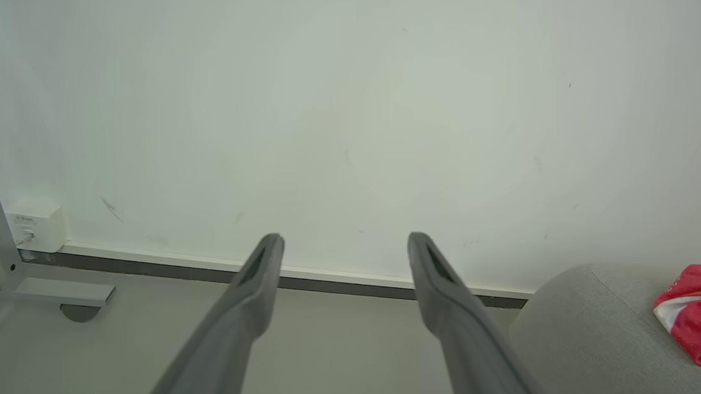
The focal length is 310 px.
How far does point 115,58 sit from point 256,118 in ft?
0.810

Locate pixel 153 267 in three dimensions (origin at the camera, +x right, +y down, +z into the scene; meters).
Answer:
(-0.457, 0.163, 0.681)

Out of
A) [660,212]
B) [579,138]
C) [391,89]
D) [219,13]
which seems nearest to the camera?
[219,13]

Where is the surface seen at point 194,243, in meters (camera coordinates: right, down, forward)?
(-0.353, 0.105, 0.677)

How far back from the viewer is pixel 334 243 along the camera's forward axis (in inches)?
28.54

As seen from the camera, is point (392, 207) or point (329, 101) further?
point (392, 207)

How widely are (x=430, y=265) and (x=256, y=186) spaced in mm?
591

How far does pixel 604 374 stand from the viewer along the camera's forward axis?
0.440 meters

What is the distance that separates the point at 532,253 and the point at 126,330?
96.4 centimetres

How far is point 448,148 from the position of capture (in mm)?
653

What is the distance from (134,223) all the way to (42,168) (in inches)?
7.64

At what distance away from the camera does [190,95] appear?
54.4cm

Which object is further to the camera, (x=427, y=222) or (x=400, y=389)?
(x=427, y=222)

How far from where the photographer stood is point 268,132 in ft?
1.940

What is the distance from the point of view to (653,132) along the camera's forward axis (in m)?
0.693

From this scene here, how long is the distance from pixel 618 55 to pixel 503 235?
42.9cm

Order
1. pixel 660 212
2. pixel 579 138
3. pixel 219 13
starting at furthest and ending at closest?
1. pixel 660 212
2. pixel 579 138
3. pixel 219 13

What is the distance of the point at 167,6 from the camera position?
0.483 m

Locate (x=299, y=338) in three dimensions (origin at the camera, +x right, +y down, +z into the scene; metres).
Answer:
(-0.111, 0.310, 0.648)

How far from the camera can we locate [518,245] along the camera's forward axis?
0.797m

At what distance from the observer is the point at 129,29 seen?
48.9cm

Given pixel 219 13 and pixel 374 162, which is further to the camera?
pixel 374 162

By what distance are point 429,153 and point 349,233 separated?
0.819 ft
